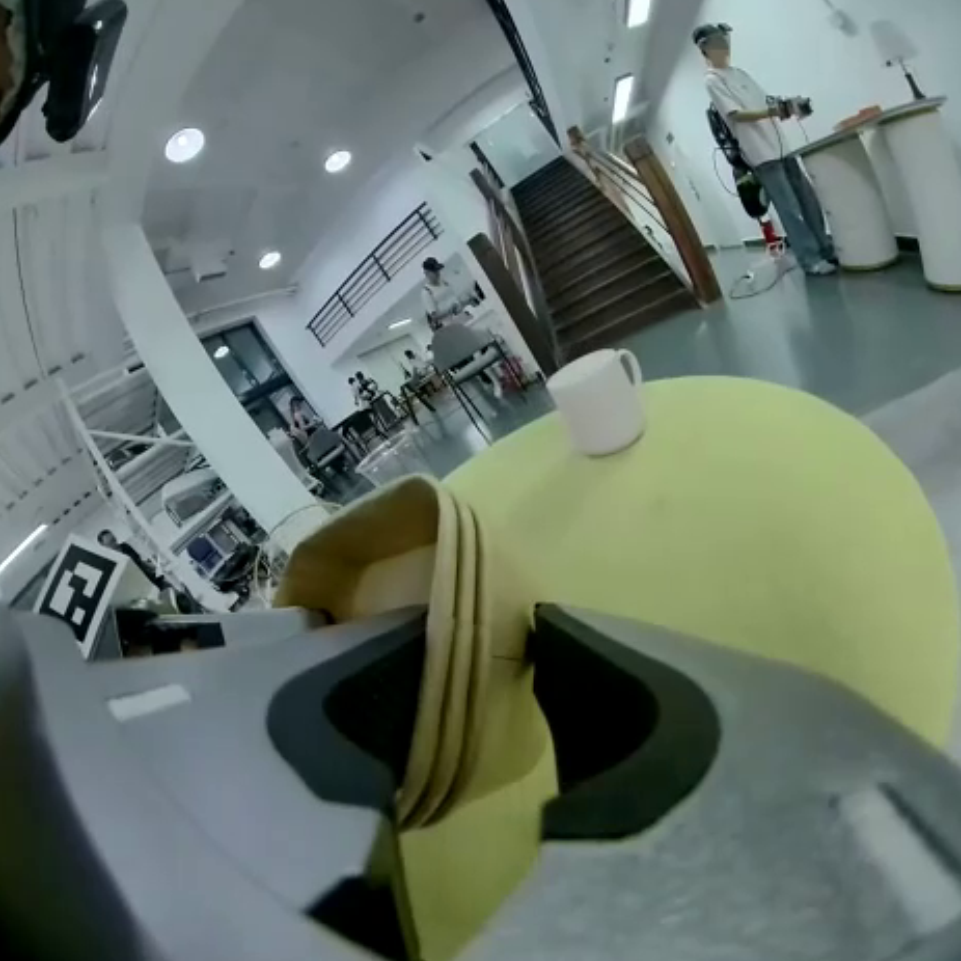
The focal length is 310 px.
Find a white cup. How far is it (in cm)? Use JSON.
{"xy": [594, 393], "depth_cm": 29.6}
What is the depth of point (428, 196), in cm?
206.6
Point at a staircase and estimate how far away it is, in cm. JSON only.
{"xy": [609, 283], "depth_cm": 250.4}
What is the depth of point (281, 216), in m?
4.37
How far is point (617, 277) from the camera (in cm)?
246.9
